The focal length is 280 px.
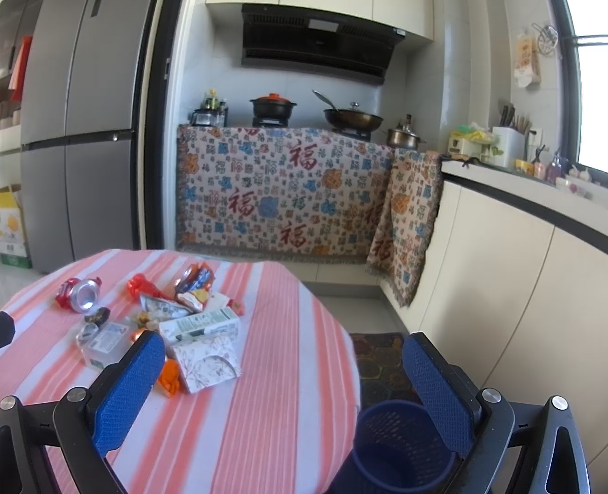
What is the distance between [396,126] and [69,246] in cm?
211.4

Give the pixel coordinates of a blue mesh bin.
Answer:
(400, 455)

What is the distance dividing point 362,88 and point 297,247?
1166 mm

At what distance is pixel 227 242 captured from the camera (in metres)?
1.268

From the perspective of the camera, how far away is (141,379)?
0.272 feet

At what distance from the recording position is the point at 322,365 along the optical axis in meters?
0.386

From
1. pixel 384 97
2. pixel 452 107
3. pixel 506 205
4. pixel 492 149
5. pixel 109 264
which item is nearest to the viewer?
pixel 109 264

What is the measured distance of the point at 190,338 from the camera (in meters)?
0.346

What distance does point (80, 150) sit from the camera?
0.984m

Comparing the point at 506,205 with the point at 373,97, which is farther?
the point at 373,97

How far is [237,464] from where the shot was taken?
0.739ft

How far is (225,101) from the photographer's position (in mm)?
1513

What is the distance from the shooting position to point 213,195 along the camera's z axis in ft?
3.888

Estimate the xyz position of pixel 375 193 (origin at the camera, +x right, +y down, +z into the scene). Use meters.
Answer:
(0.329, -0.243, 1.250)

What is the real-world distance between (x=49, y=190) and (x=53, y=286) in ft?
3.575

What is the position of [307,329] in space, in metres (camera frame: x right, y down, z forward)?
(0.007, 0.137, 0.461)

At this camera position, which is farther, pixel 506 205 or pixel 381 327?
pixel 381 327

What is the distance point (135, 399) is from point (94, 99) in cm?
144.6
